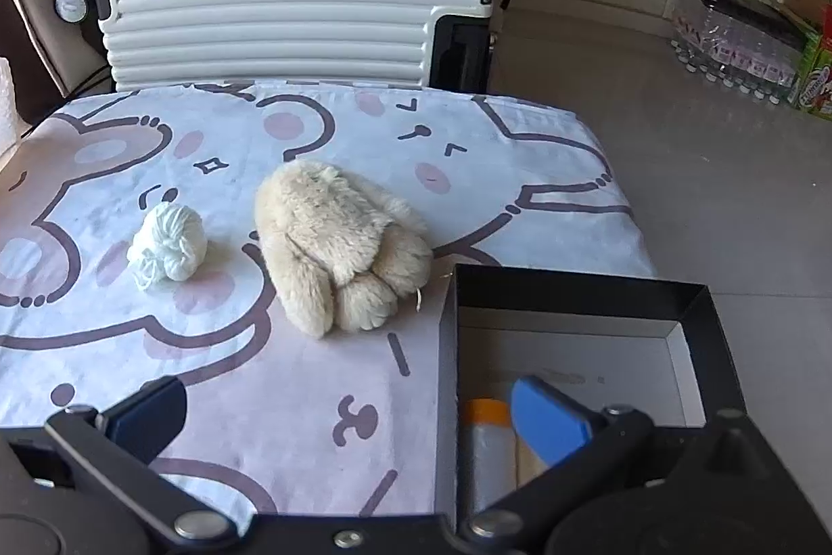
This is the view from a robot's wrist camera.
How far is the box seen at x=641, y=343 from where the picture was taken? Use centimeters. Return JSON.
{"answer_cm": 35.4}
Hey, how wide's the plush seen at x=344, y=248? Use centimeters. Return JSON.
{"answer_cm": 11.7}
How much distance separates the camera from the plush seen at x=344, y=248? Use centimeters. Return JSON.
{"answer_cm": 34.4}
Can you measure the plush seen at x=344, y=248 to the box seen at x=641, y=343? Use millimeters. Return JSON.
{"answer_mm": 249}
